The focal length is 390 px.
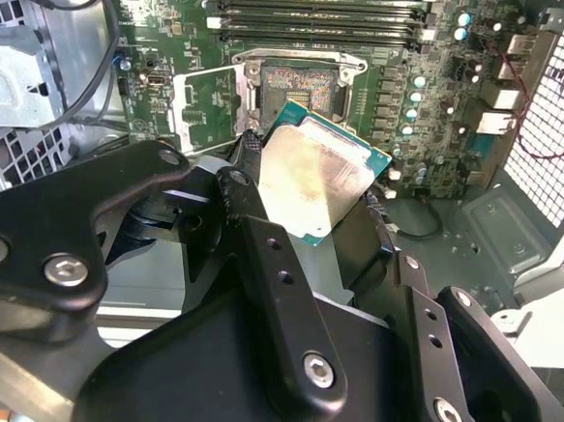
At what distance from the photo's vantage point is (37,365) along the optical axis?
5.7 centimetres

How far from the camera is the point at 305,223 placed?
152 mm

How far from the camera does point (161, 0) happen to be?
0.265 meters

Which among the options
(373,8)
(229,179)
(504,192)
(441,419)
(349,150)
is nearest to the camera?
(441,419)

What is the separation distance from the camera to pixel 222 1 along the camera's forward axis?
10.09 inches

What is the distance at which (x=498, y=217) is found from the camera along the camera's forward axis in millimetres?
279

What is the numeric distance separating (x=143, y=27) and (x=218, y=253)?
0.247 meters

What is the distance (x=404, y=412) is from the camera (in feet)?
0.219

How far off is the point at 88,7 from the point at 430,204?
1.065 ft

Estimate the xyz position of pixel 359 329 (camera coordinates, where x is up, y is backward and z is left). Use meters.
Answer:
(-0.025, -0.081, -0.016)

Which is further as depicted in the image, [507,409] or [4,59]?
[4,59]

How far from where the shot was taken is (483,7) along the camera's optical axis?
0.264 meters

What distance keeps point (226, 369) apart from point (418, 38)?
275 mm

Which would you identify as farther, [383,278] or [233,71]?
[233,71]

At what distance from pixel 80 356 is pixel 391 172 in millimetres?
299

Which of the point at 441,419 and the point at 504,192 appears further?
the point at 504,192

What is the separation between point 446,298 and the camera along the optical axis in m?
0.105

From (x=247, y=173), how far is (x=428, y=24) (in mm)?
216

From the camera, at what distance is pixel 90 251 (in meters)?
0.067

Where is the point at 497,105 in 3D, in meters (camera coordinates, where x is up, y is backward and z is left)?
(0.077, -0.278, -0.158)

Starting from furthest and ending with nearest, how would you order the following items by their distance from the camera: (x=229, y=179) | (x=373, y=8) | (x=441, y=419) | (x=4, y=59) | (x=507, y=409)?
1. (x=373, y=8)
2. (x=4, y=59)
3. (x=229, y=179)
4. (x=507, y=409)
5. (x=441, y=419)

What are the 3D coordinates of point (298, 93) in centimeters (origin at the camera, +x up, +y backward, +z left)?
(9.3, -30.1, -1.3)

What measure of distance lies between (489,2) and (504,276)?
7.44 inches
